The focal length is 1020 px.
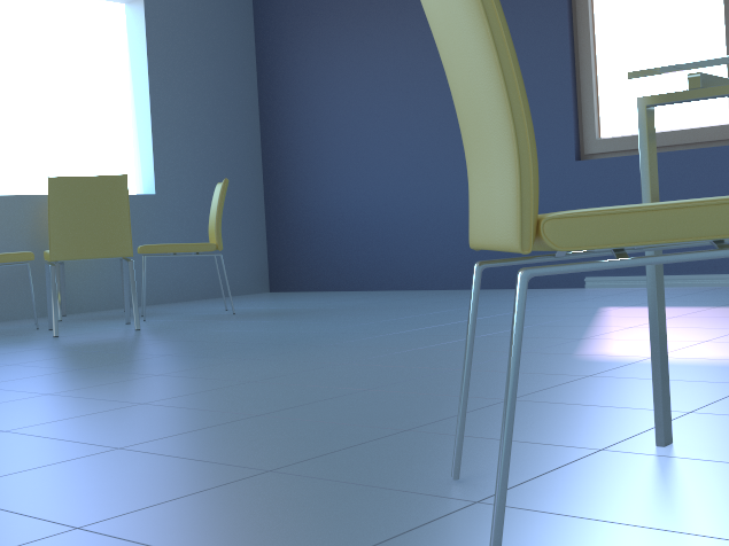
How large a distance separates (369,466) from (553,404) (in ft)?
1.95

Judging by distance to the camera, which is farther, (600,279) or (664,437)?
(600,279)

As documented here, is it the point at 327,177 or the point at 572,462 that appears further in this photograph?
the point at 327,177

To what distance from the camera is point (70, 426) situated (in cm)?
212

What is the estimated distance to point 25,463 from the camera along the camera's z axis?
1.76 metres

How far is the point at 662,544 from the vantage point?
1138 mm

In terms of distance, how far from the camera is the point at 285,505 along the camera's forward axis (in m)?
1.39

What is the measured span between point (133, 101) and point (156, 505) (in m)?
5.52

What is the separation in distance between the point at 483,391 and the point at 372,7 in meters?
4.71

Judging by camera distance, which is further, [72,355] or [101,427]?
[72,355]

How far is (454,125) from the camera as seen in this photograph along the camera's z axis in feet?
20.3

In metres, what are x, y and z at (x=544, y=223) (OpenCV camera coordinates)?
(0.20, -0.05, 1.11)

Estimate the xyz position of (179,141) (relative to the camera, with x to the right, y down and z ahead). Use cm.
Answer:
(-122, -87, 670)

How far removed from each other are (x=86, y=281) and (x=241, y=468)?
473 centimetres

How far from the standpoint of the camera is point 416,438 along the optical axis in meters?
1.79

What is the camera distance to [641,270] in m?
5.48

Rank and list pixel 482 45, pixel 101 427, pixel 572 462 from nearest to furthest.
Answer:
pixel 482 45 → pixel 572 462 → pixel 101 427

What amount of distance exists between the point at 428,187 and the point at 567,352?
355cm

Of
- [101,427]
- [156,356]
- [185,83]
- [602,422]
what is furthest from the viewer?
[185,83]

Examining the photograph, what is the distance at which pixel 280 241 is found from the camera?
720cm

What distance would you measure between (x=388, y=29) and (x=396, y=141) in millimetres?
721

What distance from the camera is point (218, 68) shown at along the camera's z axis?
697 cm

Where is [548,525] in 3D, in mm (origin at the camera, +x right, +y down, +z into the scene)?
(220, 303, 1230)
